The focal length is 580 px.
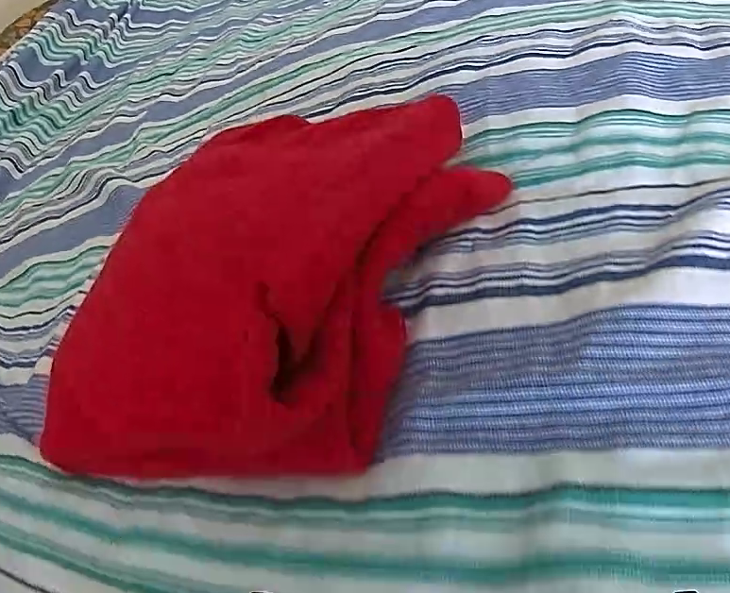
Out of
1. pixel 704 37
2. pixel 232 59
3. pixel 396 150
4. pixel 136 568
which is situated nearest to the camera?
pixel 136 568

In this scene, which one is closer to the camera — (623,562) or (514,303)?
(623,562)

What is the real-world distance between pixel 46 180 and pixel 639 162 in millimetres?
680

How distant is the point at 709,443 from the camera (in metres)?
0.127

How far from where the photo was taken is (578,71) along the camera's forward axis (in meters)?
0.287

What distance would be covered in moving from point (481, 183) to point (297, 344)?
10.1 cm

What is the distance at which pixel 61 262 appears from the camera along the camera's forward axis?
44.3cm

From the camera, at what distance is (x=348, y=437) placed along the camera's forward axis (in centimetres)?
17.2

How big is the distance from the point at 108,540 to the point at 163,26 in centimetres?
112.0

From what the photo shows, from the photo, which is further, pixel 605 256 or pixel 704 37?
pixel 704 37

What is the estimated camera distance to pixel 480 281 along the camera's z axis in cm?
20.3

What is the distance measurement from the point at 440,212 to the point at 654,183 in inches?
3.32

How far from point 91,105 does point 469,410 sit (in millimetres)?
914

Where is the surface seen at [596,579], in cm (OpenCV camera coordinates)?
(5.3, 6.4, 11.5)

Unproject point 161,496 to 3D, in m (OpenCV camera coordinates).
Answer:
(-0.077, 0.069, 0.197)

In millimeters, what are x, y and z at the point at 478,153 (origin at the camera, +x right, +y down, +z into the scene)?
(49, -67, 260)

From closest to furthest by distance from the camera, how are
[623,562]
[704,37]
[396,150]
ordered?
[623,562], [396,150], [704,37]

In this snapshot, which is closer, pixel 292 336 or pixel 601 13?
pixel 292 336

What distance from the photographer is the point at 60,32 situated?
100.6cm

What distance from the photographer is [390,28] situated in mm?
464

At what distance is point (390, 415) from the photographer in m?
0.178

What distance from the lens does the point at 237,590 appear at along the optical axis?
157 mm

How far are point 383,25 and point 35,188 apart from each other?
1.553 feet
